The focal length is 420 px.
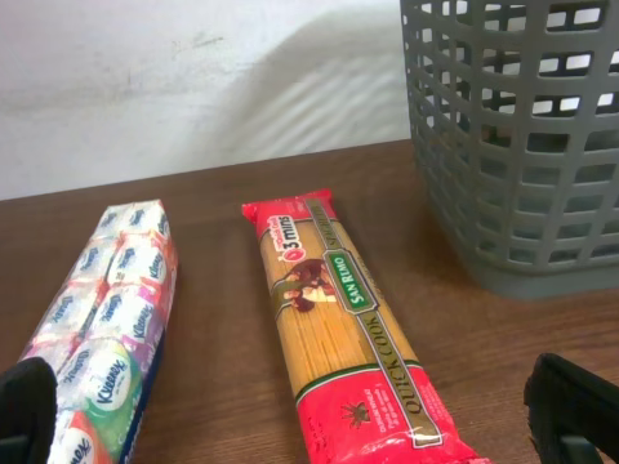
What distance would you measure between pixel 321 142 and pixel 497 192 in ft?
1.203

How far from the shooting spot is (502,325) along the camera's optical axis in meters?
0.317

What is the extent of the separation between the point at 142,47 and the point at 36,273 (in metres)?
0.300

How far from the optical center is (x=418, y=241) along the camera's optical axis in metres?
0.416

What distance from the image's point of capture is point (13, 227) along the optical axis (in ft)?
1.748

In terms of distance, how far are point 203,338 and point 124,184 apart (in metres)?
0.354

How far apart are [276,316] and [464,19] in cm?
24.6

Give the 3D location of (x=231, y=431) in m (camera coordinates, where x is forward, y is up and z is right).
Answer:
(0.269, -0.128, -0.050)

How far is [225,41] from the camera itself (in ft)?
1.760

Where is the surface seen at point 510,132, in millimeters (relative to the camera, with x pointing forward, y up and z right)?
(251, 60, 121)

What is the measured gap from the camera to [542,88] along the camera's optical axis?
0.220 meters

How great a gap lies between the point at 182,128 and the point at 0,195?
0.919ft

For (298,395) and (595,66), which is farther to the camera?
(298,395)

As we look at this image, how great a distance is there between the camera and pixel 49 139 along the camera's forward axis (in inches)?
22.41

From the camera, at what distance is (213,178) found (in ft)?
1.932

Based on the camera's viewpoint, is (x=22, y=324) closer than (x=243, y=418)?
No

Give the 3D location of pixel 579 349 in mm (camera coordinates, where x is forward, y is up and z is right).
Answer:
(291, -84, 192)

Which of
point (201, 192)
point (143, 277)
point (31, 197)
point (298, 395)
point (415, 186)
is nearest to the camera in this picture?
point (298, 395)

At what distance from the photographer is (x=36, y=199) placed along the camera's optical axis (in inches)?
23.47

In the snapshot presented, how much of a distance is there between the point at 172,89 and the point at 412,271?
0.398 m

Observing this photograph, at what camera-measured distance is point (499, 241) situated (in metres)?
0.304

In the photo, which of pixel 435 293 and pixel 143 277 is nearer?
pixel 143 277

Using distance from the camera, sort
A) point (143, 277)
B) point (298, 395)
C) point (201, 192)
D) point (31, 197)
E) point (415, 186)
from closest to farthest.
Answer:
point (298, 395)
point (143, 277)
point (415, 186)
point (201, 192)
point (31, 197)
